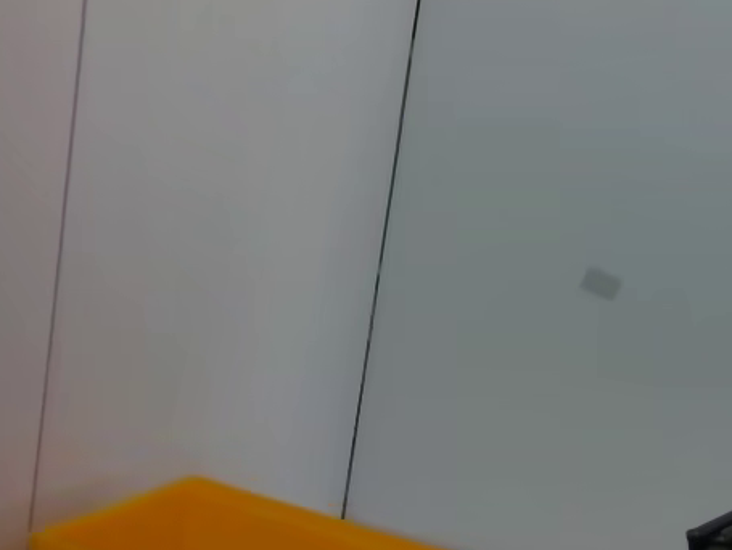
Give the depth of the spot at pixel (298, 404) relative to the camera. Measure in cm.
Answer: 78.9 cm
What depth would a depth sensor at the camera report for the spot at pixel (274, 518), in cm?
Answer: 56.5 cm
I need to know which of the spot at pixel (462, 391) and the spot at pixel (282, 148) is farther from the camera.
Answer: the spot at pixel (462, 391)
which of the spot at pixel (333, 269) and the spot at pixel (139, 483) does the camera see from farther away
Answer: the spot at pixel (333, 269)
